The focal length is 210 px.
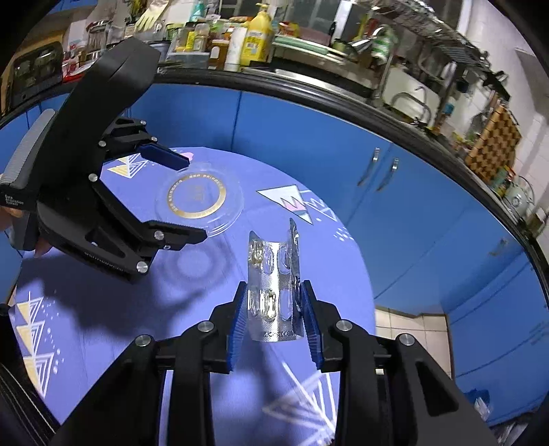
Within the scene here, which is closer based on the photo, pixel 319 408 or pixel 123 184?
pixel 319 408

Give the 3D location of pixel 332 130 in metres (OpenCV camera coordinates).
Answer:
(0.132, -0.233, 0.427)

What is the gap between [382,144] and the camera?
42.3cm

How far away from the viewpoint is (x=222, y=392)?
160 mm

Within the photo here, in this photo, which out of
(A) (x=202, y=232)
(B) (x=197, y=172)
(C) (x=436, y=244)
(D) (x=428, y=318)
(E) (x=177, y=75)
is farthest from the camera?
(D) (x=428, y=318)

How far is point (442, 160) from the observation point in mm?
406

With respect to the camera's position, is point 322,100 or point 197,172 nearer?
point 197,172

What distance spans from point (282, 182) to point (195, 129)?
11.19 inches

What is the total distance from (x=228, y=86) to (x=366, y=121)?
32.5cm

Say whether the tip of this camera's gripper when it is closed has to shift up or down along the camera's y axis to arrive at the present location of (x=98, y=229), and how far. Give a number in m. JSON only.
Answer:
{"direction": "up", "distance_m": 0.038}

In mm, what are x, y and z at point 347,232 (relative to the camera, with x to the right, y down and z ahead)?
(133, -1, 369)

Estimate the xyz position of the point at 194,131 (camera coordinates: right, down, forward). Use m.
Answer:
(-0.212, -0.266, 0.483)

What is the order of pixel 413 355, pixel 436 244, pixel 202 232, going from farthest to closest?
pixel 436 244 → pixel 202 232 → pixel 413 355

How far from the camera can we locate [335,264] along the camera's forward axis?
31.1 centimetres

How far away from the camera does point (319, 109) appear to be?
403 mm

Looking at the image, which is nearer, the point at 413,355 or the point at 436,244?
the point at 413,355

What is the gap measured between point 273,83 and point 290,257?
0.42 m

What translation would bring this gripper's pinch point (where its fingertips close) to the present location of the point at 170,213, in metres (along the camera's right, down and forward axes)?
(-0.093, -0.053, 0.040)

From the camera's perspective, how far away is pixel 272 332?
0.403 feet

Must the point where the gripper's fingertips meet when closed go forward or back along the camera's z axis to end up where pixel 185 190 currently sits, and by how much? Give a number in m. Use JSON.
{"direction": "forward", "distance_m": 0.056}

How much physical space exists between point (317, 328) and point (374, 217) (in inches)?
22.91

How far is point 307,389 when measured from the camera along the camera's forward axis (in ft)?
0.59

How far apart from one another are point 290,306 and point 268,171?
0.36 meters

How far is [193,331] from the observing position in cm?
7.3

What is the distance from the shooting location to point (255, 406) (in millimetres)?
157

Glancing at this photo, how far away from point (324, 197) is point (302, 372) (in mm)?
459

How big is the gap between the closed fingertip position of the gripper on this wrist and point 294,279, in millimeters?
14
